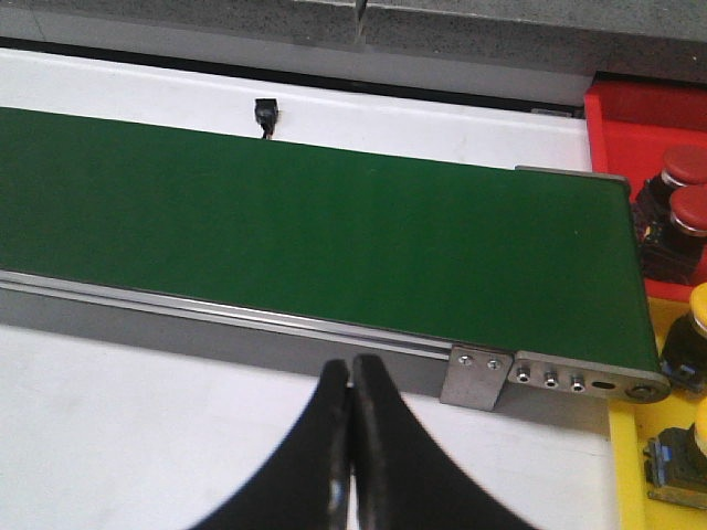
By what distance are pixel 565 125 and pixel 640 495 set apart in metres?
0.351

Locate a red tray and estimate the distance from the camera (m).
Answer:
(634, 112), 0.511 m

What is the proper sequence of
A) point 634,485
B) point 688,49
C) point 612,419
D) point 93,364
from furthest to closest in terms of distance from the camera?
point 688,49 → point 93,364 → point 612,419 → point 634,485

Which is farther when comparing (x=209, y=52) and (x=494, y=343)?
(x=209, y=52)

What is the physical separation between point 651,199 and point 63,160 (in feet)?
1.406

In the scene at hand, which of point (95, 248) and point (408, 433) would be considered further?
point (95, 248)

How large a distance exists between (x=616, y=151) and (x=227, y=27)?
1.266 ft

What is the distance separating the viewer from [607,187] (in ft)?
1.229

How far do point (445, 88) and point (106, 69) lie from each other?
0.365 meters

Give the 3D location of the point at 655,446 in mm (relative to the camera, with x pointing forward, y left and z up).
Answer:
(305, -170, -108)

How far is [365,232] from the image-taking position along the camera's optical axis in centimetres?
34.9

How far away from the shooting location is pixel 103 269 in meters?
0.330

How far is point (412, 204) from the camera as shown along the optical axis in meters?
0.365

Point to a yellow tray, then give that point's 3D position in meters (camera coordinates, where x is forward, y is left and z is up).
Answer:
[632,453], at (0.297, -0.153, -0.109)

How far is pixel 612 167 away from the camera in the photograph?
48.5 cm

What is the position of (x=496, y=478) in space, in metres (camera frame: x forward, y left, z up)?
(0.318, -0.085, -0.132)

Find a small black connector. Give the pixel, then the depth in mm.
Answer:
(264, 114), 522 mm

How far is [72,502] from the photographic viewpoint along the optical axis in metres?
0.309

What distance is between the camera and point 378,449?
0.259ft

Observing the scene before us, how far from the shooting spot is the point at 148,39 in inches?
22.87
